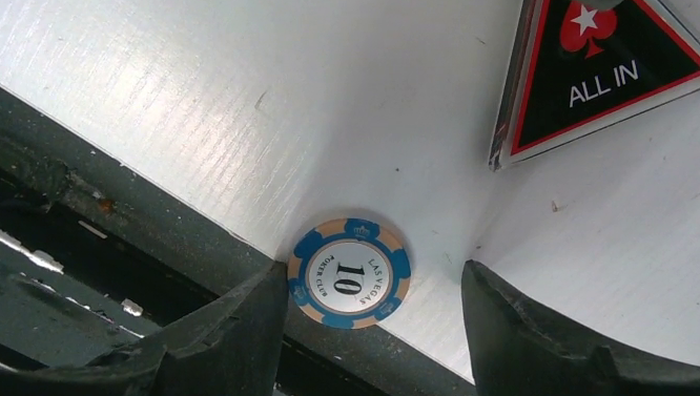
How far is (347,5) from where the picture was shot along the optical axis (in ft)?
0.399

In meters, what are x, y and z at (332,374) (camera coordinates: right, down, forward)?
(-0.007, 0.070, 0.177)

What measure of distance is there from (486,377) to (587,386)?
5.7cm

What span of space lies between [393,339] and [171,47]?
0.398ft

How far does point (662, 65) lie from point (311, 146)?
99 millimetres

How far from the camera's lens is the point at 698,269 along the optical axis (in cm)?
14.7

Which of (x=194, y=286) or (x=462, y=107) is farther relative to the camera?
(x=194, y=286)

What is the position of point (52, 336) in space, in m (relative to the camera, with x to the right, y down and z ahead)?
(-0.101, 0.047, 0.158)

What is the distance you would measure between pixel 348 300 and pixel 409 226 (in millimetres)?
33

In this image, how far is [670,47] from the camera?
116 mm

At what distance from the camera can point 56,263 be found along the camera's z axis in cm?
15.0

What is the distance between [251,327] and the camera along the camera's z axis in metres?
0.103

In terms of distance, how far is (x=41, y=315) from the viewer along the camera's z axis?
155 mm

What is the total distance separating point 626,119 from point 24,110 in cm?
18.0

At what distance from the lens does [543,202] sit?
140 millimetres

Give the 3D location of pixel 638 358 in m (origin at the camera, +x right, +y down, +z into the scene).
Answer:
(0.048, 0.027, 0.071)

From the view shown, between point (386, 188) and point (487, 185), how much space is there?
0.031 meters

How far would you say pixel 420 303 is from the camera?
15.3 centimetres

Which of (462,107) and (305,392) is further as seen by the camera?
(305,392)

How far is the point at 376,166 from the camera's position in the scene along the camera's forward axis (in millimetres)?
137

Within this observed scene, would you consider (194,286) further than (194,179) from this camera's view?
Yes
